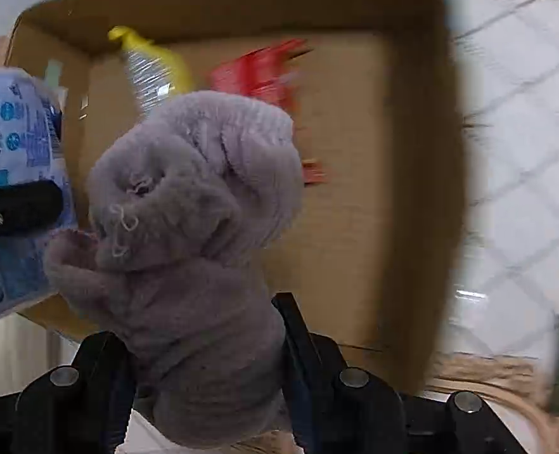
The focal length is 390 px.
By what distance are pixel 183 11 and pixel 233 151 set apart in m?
0.23

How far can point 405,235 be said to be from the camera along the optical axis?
0.26 m

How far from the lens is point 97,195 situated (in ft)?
0.29

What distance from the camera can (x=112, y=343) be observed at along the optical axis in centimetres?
8.8

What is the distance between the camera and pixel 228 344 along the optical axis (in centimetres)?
9.1

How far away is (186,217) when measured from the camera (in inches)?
3.26

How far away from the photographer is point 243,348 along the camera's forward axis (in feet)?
0.30

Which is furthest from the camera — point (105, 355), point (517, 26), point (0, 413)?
point (517, 26)

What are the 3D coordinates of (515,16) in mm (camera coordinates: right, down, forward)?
(195, -156, 232)

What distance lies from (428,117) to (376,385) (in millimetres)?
224

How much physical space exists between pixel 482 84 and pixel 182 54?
9.67 inches

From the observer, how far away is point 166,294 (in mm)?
86

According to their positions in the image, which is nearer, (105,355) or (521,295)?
(105,355)

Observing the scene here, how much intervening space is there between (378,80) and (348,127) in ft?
0.14

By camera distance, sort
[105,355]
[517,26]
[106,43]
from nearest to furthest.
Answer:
[105,355], [517,26], [106,43]

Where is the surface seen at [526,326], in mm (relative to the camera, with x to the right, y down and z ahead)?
(189, 76, 245)

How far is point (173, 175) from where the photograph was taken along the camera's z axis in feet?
0.27

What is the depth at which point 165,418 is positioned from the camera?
93mm

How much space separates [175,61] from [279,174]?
225 millimetres

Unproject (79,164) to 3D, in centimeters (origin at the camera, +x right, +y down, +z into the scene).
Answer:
(-19.2, -6.0, 33.8)

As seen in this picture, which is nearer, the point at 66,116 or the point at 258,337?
the point at 258,337

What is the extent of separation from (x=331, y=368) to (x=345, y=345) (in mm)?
203

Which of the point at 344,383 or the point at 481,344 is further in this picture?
the point at 481,344
